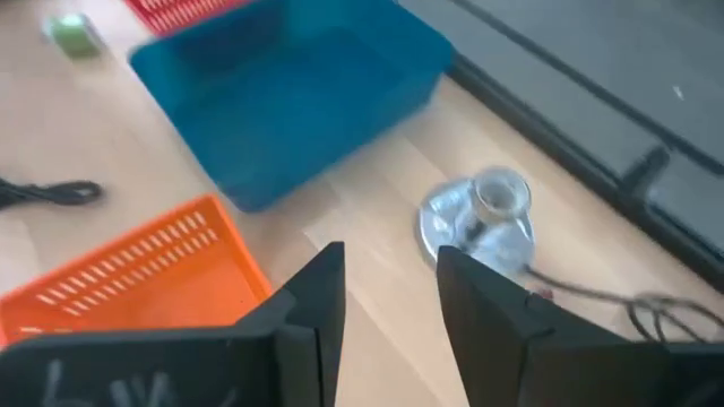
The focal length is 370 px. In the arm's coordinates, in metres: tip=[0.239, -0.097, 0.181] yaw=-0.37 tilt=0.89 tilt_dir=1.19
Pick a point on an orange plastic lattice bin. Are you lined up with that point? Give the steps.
Orange plastic lattice bin: pixel (174, 277)
Going straight down, the gripper lands at: (372, 355)
Offset right in the picture ≈ -0.160 m
Offset up in the picture ≈ 0.057 m
Picture right, in the arm's axes = (cos(yaw), sin(yaw)) = (cos(-0.37), sin(-0.37)) = (0.932, -0.362)
Picture up, in the arm's axes = (-sin(yaw), cos(yaw)) = (0.362, 0.932)
Move = offset right × picture right + offset up × picture up = -0.160 × (0.932, -0.362) + 0.057 × (0.362, 0.932) = (-0.128, 0.111) m
Target = tip + move = (0.239, -0.097) + (-0.128, 0.111) = (0.111, 0.014) m
Distance to move = √((-0.128)² + 0.111²) = 0.169 m
Lined up (within 0.02 m)? 0.169 ≥ 0.02, so no
